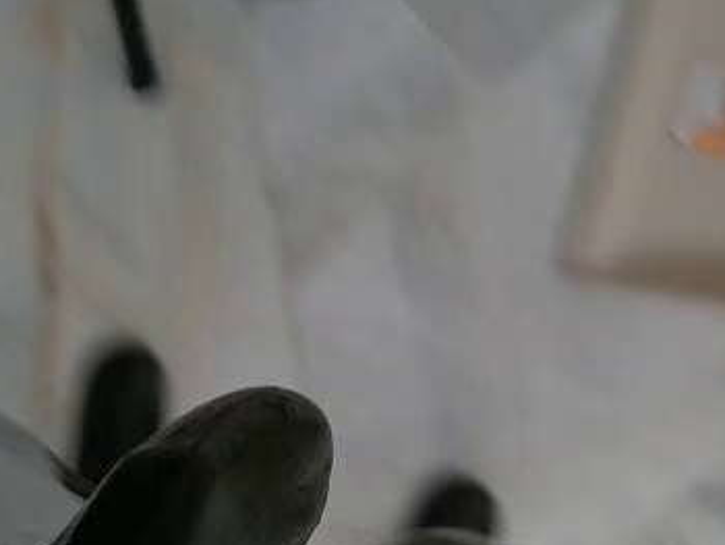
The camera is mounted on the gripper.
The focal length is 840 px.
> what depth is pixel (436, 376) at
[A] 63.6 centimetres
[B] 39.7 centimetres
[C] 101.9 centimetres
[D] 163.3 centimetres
[A]
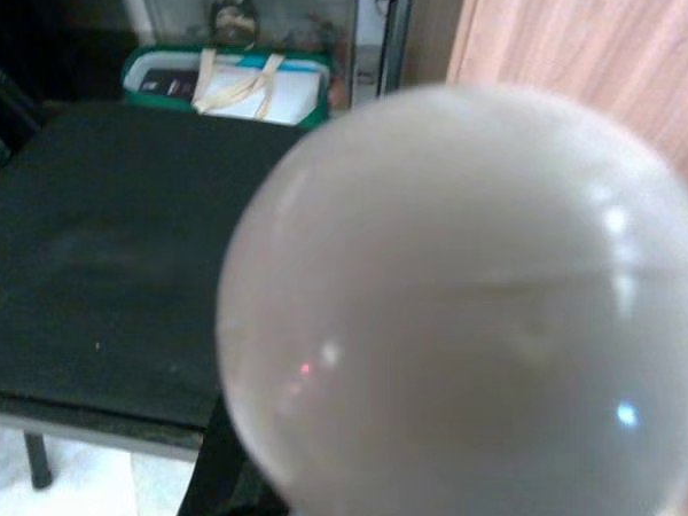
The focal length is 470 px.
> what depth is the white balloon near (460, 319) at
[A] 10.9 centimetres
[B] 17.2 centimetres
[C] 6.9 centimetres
[C]
